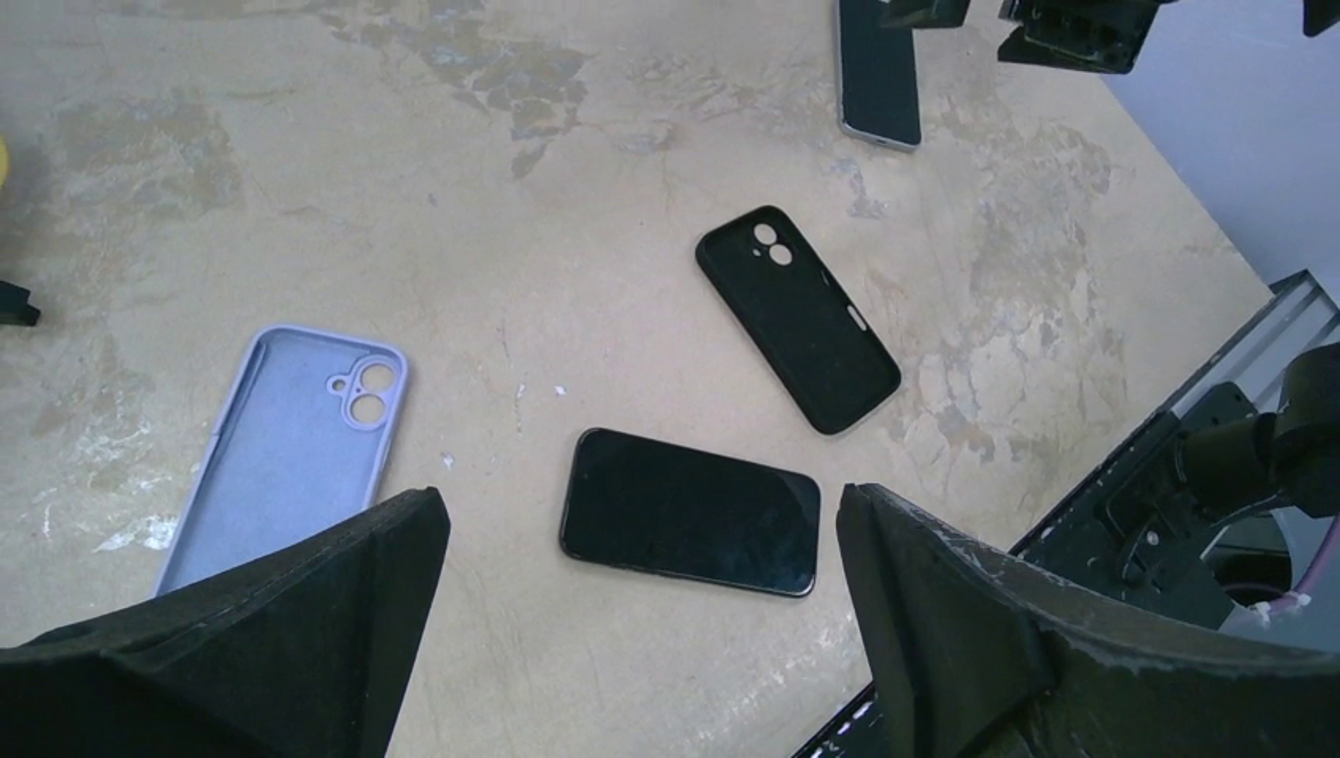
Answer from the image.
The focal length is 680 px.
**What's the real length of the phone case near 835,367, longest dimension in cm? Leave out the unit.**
15.2

